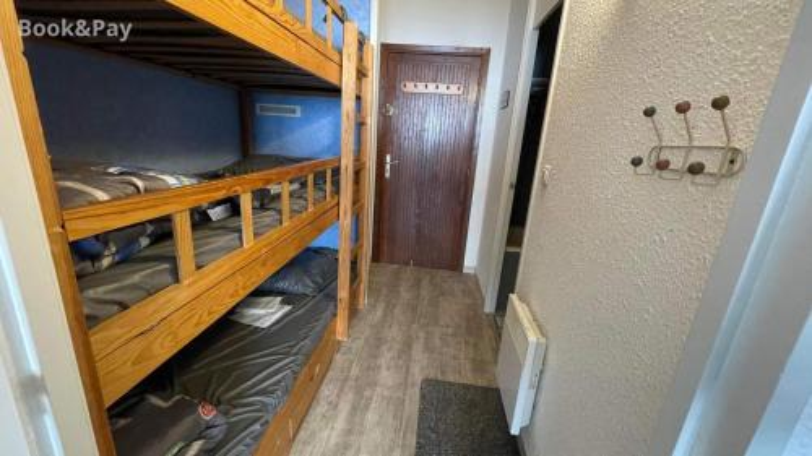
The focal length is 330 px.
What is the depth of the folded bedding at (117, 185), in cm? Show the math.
Opposite edges: (54, 181), (199, 181)
Physical span: about 35.0 cm
Apparent span = 199 - 54 = 145 px
Distance = focal length * physical span / apparent span = 330 * 35.0 / 145 = 79.7 cm
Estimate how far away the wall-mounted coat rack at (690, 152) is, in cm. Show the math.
Opposite edges: (630, 159), (746, 159)
Physical span: about 22.1 cm
Apparent span = 746 - 630 = 116 px
Distance = focal length * physical span / apparent span = 330 * 22.1 / 116 = 62.9 cm
